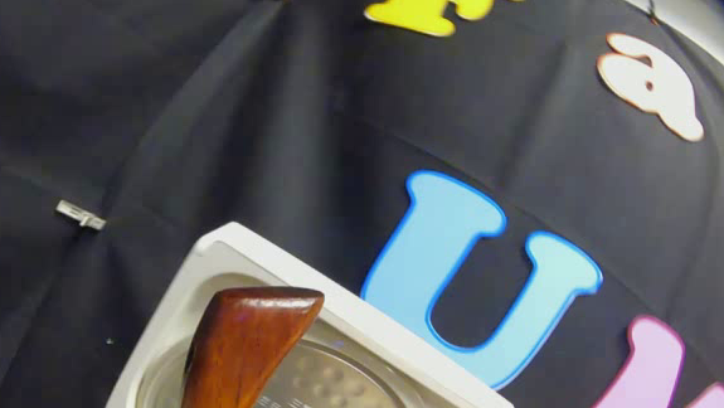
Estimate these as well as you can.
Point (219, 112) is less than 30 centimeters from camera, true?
no
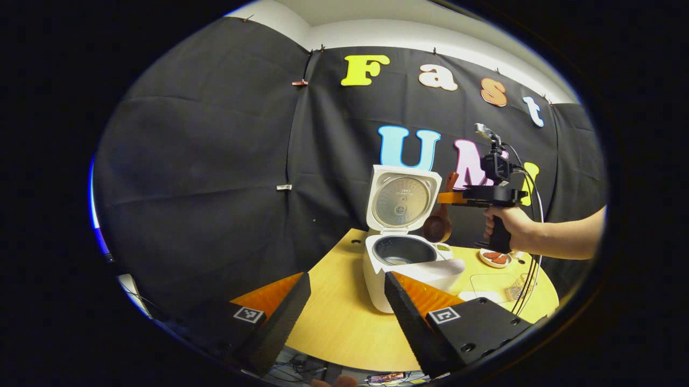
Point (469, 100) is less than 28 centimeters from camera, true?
no
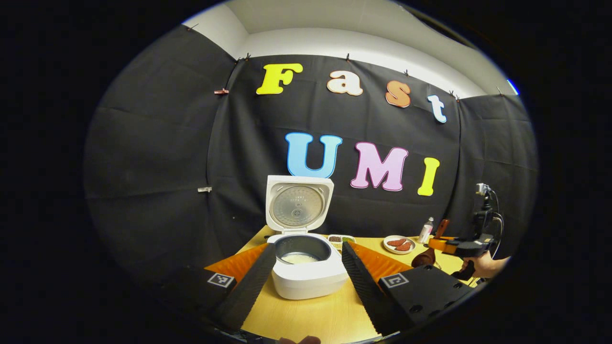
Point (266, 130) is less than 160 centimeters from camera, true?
yes
